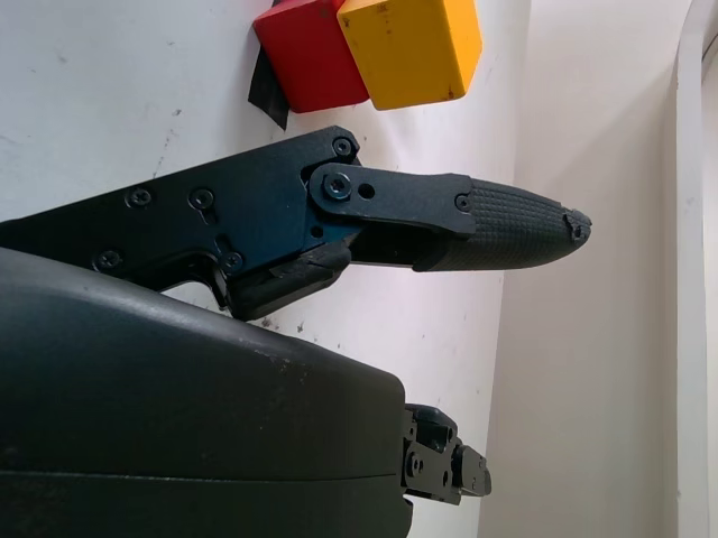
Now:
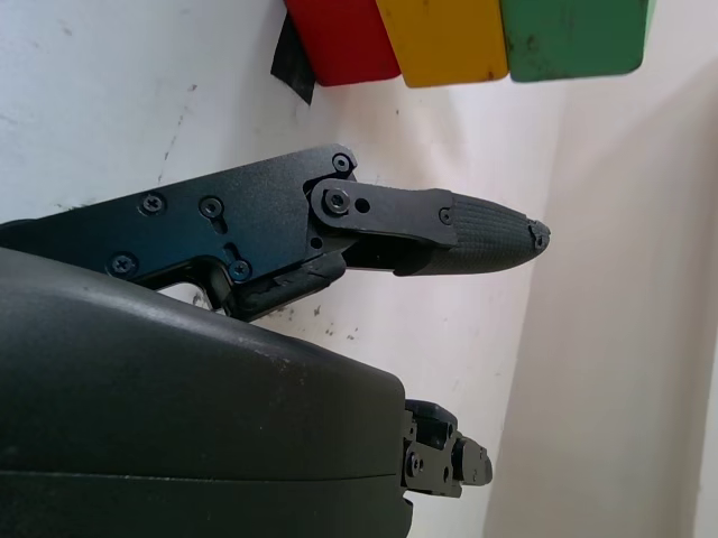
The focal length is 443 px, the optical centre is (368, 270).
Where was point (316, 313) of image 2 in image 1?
[300, 329]
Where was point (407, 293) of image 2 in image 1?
[386, 310]
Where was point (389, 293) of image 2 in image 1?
[369, 309]
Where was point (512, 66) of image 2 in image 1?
moved
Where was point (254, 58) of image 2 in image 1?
[232, 87]
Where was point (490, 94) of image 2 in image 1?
[449, 122]
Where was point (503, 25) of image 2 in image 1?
moved
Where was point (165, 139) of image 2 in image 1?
[153, 160]
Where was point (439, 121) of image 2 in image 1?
[404, 146]
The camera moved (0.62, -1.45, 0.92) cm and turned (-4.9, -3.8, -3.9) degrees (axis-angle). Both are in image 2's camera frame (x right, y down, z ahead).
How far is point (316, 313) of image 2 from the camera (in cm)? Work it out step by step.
In image 1: (300, 329)
Lens distortion: small
Without the rotation = (300, 329) rotated by (4.9, 3.8, 3.9) degrees = (328, 287)
Shift in y = 287 − 313 = -26 px
Pixels from centre = 287 − 270 = 17 px
Depth = (focal length × move down − pixels from centre × move ahead) / shift = (443 × (-1.45) − 17 × 0.92) / (-26) = (-642.35 − 15.64) / (-26) = -657.99 / (-26) = 25.3 cm
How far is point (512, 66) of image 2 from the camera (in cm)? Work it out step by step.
In image 1: it moved, so can't triangulate
Depth by eye ≈ 18.2 cm
